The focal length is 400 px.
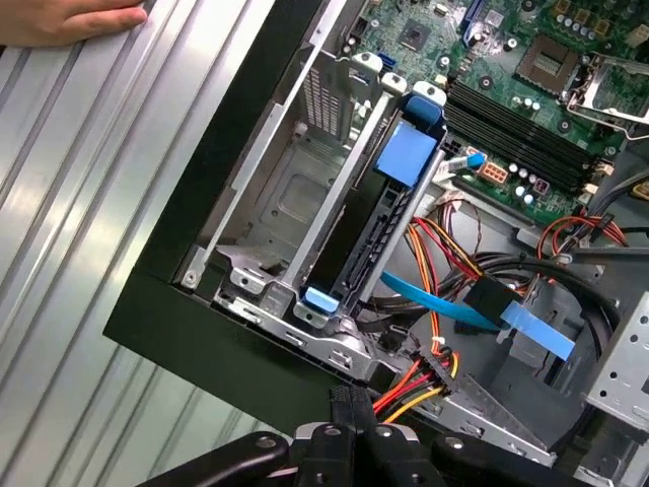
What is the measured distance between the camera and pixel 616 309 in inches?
9.31

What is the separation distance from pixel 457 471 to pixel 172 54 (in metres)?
0.383

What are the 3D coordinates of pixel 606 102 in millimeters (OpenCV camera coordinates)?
(237, -122, 332)

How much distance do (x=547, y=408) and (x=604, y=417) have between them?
0.205 feet

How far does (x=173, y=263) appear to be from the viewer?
18.1cm

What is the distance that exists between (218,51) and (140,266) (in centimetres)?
25.5

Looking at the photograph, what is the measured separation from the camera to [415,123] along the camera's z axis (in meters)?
0.198

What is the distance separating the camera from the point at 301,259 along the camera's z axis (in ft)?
0.656

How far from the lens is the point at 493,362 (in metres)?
0.349

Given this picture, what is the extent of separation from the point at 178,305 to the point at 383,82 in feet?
0.468

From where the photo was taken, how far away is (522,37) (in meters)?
0.333

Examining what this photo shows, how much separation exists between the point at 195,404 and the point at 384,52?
0.348 m

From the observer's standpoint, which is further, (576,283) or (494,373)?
(494,373)

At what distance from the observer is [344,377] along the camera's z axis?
188 millimetres

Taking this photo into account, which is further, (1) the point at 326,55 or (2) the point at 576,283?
(2) the point at 576,283

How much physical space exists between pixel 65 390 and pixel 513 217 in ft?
1.403

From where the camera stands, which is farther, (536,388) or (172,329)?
(536,388)

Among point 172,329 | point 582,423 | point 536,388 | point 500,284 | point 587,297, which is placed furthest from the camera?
point 536,388

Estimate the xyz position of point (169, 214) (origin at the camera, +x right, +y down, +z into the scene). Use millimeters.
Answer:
(-70, -15, 181)

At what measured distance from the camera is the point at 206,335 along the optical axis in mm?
182

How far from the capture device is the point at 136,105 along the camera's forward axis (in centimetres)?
35.7

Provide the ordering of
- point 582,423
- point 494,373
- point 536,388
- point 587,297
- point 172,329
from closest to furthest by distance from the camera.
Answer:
point 172,329, point 582,423, point 587,297, point 536,388, point 494,373

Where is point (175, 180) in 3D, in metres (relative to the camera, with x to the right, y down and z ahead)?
(-0.133, -0.061, 0.357)
